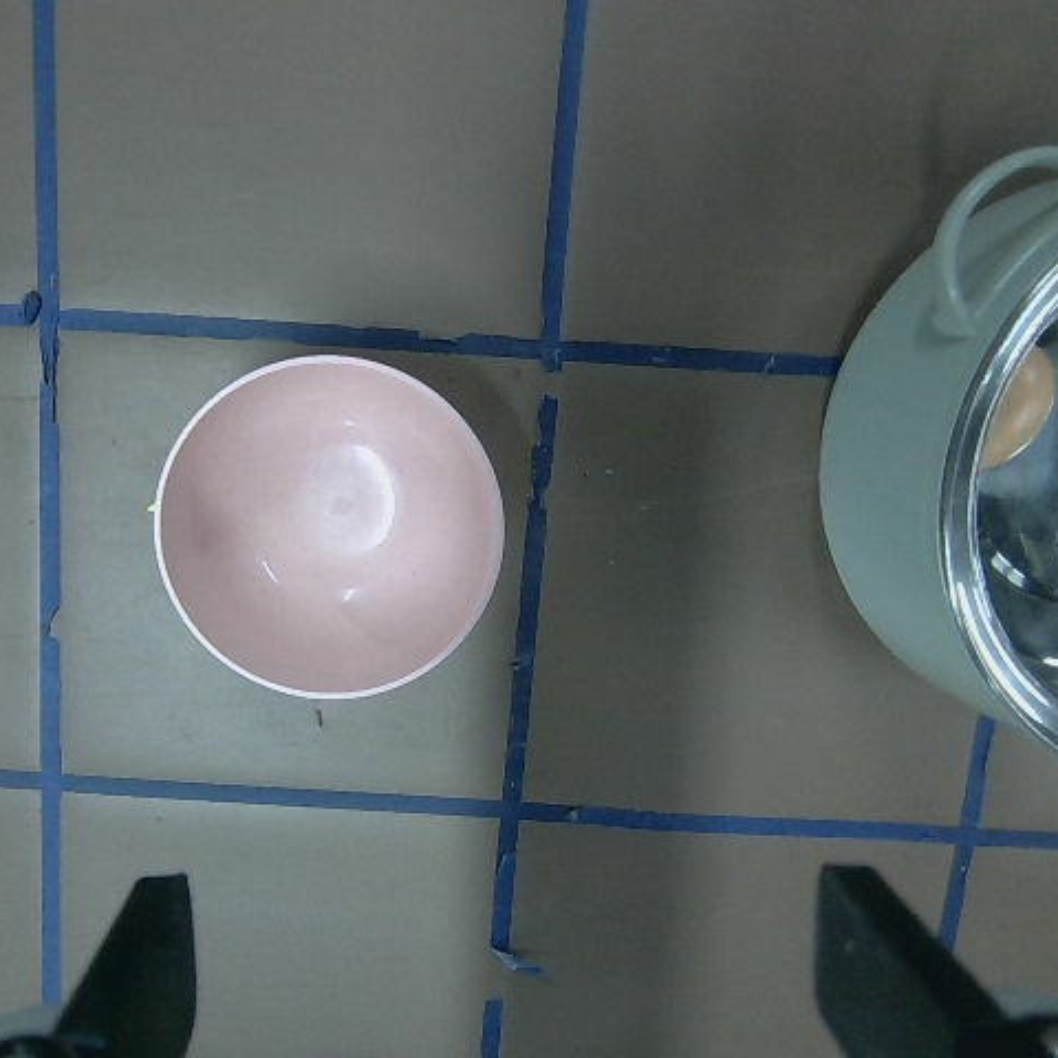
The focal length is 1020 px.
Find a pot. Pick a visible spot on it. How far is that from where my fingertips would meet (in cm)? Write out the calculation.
Where the fingertips would meet: pixel (497, 899), depth ~ 16.0 cm
Pot: pixel (887, 508), depth ~ 40.7 cm
Ahead = object depth - fingertip depth = 40.7 - 16.0 = 24.7 cm
Right of the fingertips ~ 17.4 cm
Down from the fingertips ~ -6.7 cm
Total distance = sqrt(ahead**2 + right**2 + down**2) = sqrt(24.7**2 + 17.4**2 + (-6.7)**2) = 30.9 cm
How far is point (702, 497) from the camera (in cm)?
49.9
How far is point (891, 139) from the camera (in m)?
0.467
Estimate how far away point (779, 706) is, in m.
0.520
